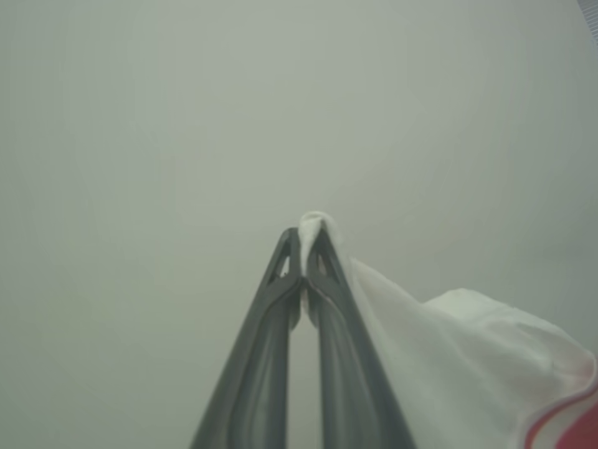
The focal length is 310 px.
The plain pale wall at (x=165, y=124) — depth?
approx. 463 millimetres
the depth at the spot at pixel (x=544, y=169)?
approx. 507 millimetres
How much distance separates the camera from the spot at pixel (x=135, y=393)?
approx. 468 millimetres
please estimate depth for the spot at pixel (x=49, y=85)
approx. 486 millimetres
Find the distance between the spot at pixel (x=484, y=159) and the camera.
approx. 503 millimetres
Depth of the spot at pixel (x=255, y=269) from the viewer?
approx. 470 millimetres
Work out how far the spot at pixel (x=469, y=43) is from the camera's viewpoint.
approx. 509 millimetres
What's the camera depth reading for the spot at pixel (x=65, y=80)?
approx. 483 millimetres
